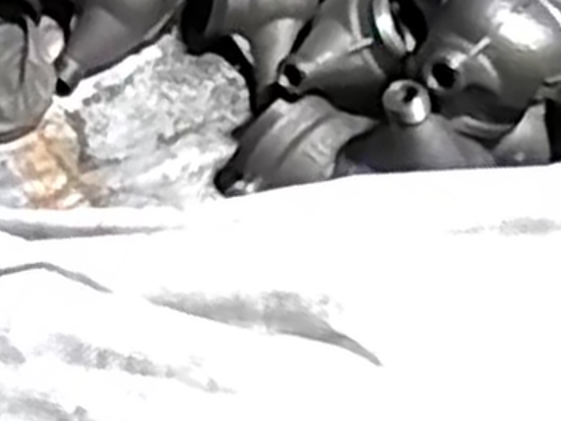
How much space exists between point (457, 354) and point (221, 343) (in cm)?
11.3

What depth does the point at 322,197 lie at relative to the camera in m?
0.58

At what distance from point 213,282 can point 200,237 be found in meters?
0.02

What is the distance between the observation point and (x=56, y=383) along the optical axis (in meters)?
0.53

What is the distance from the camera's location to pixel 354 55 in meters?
0.75

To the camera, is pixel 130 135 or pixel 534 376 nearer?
pixel 534 376

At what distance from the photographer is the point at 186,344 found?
545 mm

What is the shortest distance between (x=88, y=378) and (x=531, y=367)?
20.5cm

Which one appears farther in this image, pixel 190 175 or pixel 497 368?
pixel 190 175

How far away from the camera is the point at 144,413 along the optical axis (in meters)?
0.54

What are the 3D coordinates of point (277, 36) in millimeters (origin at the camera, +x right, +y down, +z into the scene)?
(-2, -122, 818)

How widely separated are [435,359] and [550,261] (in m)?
0.07

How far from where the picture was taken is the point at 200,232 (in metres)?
0.57

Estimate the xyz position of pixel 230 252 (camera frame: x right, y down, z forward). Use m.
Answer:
(-0.024, 0.020, 0.569)

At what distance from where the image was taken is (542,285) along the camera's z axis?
1.870ft

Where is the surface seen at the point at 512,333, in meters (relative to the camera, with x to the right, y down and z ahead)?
(0.108, 0.057, 0.568)

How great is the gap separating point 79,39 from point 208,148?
12.0 cm

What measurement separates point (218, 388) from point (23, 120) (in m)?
0.34

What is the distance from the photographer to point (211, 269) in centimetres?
56.3

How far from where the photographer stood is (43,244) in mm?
559

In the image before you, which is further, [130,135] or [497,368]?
[130,135]
